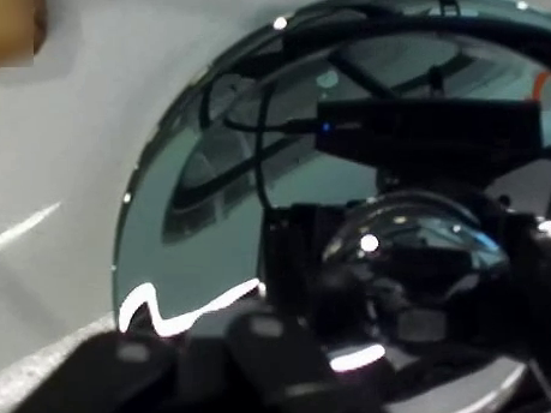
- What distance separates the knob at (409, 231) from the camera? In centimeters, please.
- 17.3 centimeters
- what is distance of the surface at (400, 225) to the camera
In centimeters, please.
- 17.4 centimeters
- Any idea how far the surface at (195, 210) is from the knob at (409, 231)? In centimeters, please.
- 4.5 centimeters
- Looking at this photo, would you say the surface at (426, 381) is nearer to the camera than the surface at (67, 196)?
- yes
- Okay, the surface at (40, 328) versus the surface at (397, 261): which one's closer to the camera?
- the surface at (397, 261)
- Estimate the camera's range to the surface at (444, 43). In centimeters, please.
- 17.9 centimeters
